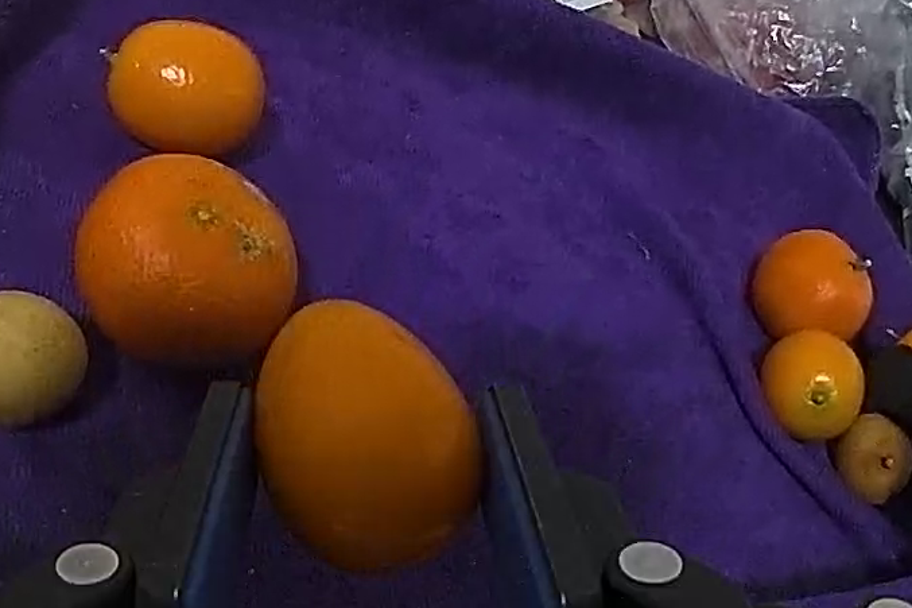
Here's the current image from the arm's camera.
If you put the yellowish fruit at pixel (x=12, y=356) next to the oval orange fruit at pixel (x=367, y=434) on a table, which would be longer?
oval orange fruit
To put the purple towel at pixel (x=515, y=151) where the oval orange fruit at pixel (x=367, y=434) is, should it go right or left in the photo?
left
Using the yellowish fruit at pixel (x=12, y=356) as the anchor, say whether the purple towel at pixel (x=515, y=151) is right or left of it in the image.
right
With the purple towel at pixel (x=515, y=151) as the fixed target, is the yellowish fruit at pixel (x=12, y=356) moved down or up in the image?
up
From where the camera sits, is the oval orange fruit at pixel (x=367, y=434) closer or farther than the purple towel at pixel (x=515, y=151)?
closer
camera-relative depth of the yellowish fruit at pixel (x=12, y=356) versus the purple towel at pixel (x=515, y=151): closer or farther?
closer
To put the purple towel at pixel (x=515, y=151) at the oval orange fruit at pixel (x=367, y=434), which way in the frame must it move? Answer with up or down.
down
